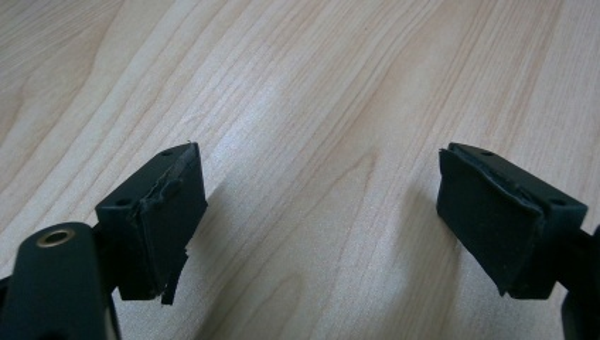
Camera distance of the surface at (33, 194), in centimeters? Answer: The surface at (33, 194) lies at roughly 10.2 cm from the camera.
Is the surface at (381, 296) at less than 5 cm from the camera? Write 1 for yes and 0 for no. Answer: 0
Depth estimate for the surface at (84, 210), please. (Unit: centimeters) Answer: The distance from the camera to the surface at (84, 210) is 10.0 cm.
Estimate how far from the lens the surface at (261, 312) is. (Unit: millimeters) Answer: Relative to the camera, the surface at (261, 312) sits at a depth of 88 mm.
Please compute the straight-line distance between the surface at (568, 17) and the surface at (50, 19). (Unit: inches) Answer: Measured in 3D, the distance from the surface at (568, 17) to the surface at (50, 19) is 9.2 in.
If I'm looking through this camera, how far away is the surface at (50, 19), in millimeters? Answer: Measured from the camera, the surface at (50, 19) is 137 mm away.
